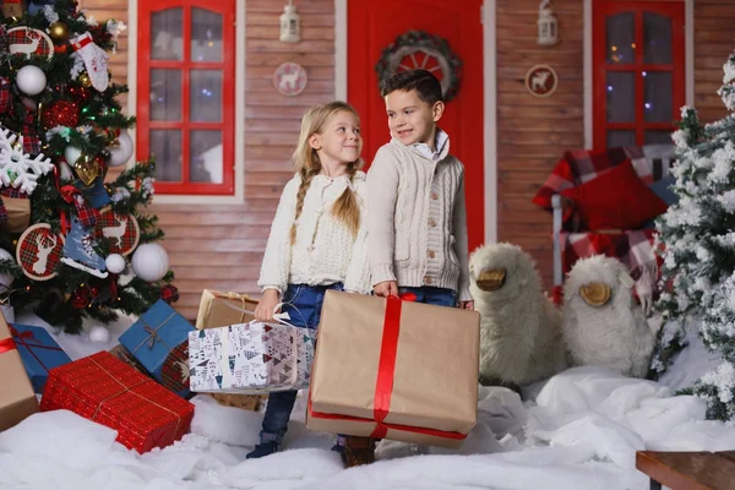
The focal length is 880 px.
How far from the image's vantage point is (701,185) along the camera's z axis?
3.03 meters

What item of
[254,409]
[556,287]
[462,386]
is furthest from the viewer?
[556,287]

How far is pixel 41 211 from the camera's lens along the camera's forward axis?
325 cm

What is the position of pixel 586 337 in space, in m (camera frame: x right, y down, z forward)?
(0.88, 0.37, 3.54)

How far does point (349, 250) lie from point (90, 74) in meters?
1.41

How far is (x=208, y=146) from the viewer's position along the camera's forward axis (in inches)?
217

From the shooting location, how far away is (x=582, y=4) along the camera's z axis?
563 centimetres

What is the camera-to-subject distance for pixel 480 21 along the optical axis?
5.59 m

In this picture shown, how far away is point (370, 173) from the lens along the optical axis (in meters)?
2.45

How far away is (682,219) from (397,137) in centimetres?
114

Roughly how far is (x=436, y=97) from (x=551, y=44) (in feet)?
11.2

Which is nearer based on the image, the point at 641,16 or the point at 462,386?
the point at 462,386

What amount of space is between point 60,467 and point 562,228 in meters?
3.57

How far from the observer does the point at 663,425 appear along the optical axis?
2643 millimetres

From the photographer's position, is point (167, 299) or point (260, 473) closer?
point (260, 473)

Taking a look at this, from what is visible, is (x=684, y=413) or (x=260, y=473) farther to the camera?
(x=684, y=413)

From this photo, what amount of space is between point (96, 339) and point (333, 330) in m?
1.62

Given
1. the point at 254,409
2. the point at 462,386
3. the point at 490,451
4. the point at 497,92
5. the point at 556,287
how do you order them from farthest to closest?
the point at 497,92 → the point at 556,287 → the point at 254,409 → the point at 490,451 → the point at 462,386

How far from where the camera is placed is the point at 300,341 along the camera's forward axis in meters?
2.29

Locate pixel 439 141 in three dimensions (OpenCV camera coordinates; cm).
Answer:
(20, -29, 248)

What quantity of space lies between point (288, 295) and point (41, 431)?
0.78m

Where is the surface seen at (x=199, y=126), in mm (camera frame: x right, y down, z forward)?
(-1056, -741, 5492)

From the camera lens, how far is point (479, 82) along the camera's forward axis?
5578 millimetres
